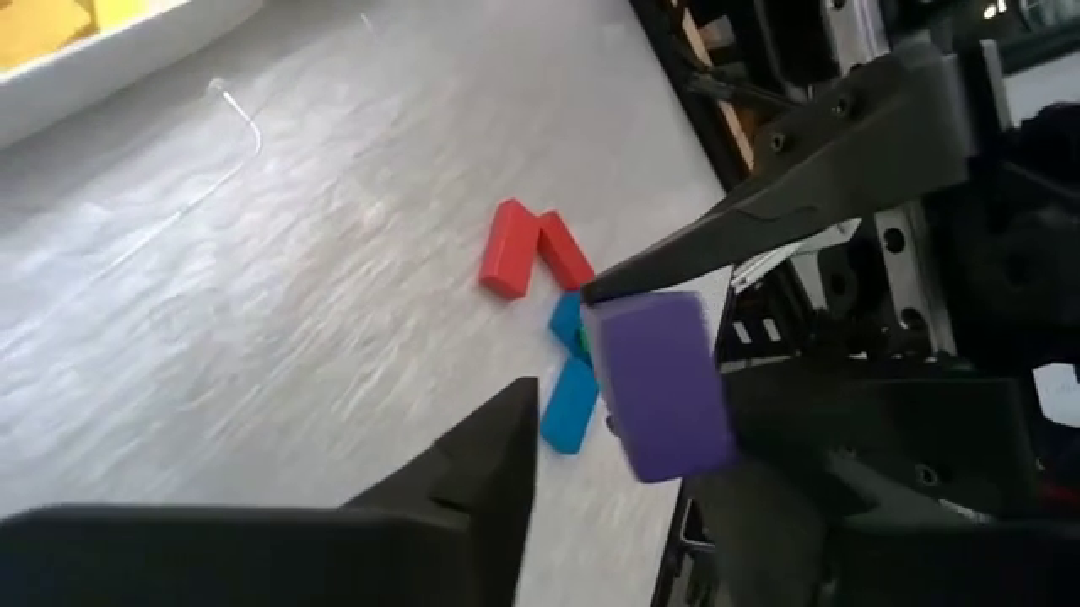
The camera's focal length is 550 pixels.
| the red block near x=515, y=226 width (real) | 3.2 cm |
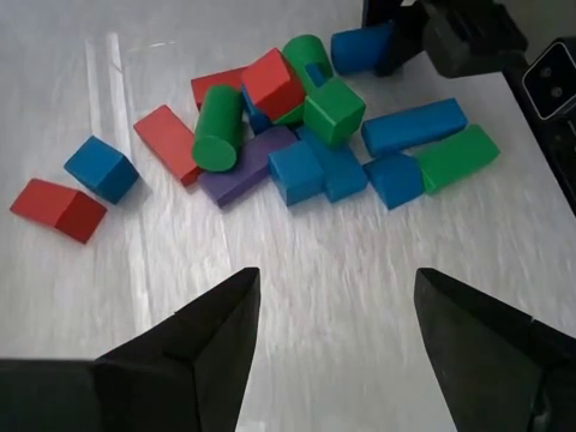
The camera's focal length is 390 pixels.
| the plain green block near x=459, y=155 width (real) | 3.1 cm |
